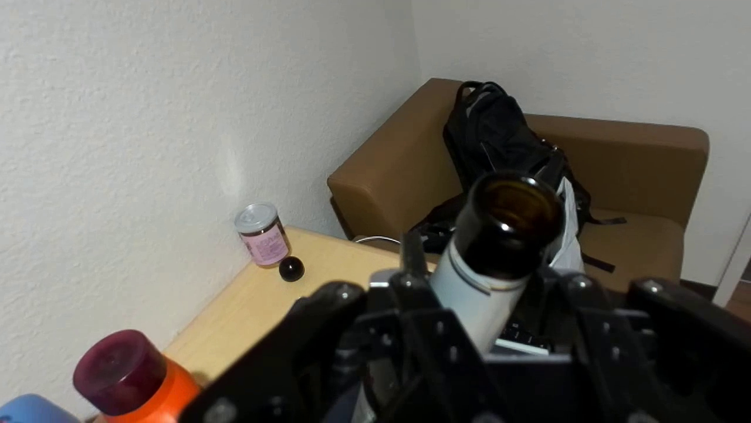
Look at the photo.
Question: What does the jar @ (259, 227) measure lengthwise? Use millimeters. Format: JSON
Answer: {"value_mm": 131}

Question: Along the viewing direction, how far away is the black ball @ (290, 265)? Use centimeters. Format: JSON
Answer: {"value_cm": 85.5}

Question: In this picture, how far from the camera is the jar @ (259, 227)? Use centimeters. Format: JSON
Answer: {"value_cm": 83.9}

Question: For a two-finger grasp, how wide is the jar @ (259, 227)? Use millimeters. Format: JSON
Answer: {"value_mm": 80}

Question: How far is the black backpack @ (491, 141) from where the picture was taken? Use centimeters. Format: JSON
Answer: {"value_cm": 107.9}

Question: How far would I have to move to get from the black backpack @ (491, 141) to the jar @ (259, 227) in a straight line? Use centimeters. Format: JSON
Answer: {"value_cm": 60.4}

